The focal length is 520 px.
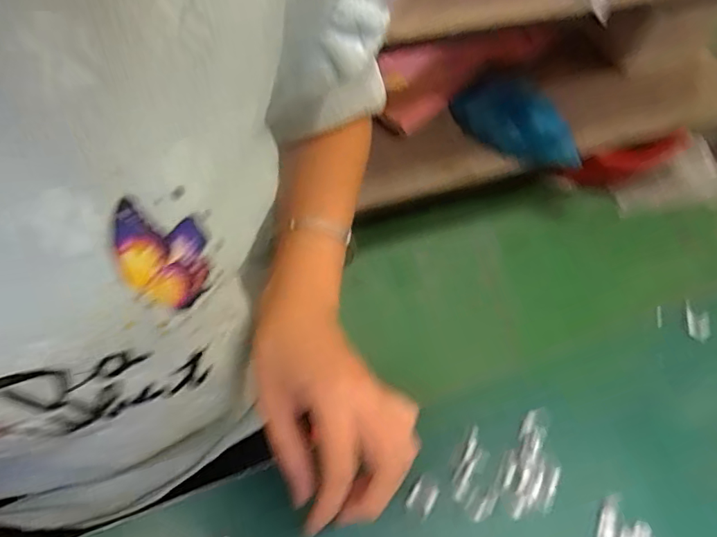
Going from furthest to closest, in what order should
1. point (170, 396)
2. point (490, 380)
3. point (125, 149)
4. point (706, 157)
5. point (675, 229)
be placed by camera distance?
point (706, 157), point (675, 229), point (490, 380), point (170, 396), point (125, 149)

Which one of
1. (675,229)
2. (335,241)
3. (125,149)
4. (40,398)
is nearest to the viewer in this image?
(125,149)

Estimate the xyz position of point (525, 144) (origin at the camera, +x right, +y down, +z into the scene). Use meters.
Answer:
(0.369, -0.273, 1.155)

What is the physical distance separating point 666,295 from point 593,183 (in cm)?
38.7

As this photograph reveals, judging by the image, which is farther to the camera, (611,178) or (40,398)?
(611,178)

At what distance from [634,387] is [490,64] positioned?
2.664 feet

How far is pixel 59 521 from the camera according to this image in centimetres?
37.0

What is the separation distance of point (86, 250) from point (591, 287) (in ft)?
4.17

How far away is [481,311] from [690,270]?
0.52 m

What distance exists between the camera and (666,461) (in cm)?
105.3

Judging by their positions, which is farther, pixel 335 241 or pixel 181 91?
pixel 335 241

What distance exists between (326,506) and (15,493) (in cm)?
21.9

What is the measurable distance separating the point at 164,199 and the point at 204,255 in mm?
30

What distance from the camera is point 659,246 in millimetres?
1323

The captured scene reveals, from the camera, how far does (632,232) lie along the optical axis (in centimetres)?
136.0

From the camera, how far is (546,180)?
1.43 meters

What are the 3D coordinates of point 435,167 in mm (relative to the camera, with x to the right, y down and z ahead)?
(178, -235, 1212)

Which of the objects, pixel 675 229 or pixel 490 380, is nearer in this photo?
pixel 490 380

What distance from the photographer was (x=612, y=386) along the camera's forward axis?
1170mm

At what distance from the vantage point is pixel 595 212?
1386mm

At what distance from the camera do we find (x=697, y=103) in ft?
4.73

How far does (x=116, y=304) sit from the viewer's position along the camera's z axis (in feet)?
0.67

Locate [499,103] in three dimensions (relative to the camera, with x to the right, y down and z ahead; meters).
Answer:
(0.325, -0.382, 1.209)
